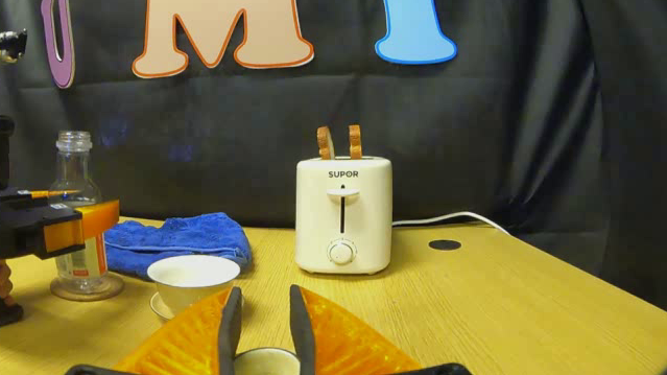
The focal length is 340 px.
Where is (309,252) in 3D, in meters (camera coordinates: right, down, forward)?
(-0.030, 0.100, 0.445)

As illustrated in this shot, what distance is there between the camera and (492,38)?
577 millimetres

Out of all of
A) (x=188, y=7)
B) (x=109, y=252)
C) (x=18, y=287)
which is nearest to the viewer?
(x=18, y=287)

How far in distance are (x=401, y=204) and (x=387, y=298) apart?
33.2 cm

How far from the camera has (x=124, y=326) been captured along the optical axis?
26.2 cm

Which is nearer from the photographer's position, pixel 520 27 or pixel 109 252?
pixel 109 252

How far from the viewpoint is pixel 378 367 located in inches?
3.18

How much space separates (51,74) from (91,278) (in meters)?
0.678

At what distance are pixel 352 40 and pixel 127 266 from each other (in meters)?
0.593

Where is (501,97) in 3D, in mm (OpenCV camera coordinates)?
(354, -191, 602)

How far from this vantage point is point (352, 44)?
59.3 centimetres

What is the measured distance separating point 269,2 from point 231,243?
52.0cm

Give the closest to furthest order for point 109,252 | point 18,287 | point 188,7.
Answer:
point 18,287
point 109,252
point 188,7

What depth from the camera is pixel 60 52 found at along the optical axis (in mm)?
532

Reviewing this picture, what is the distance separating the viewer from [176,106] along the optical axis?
60.5 centimetres

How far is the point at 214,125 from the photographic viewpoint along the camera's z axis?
62.7cm

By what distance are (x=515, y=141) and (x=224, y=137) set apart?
23.78 inches

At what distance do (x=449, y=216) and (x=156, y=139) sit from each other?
0.654 metres

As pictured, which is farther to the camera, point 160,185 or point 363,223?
point 160,185

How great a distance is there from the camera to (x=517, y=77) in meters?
0.590

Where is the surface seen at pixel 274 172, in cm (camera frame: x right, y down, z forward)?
(-11.9, -3.3, 66.3)

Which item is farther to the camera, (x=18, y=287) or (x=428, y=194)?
(x=428, y=194)

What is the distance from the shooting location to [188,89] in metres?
0.596
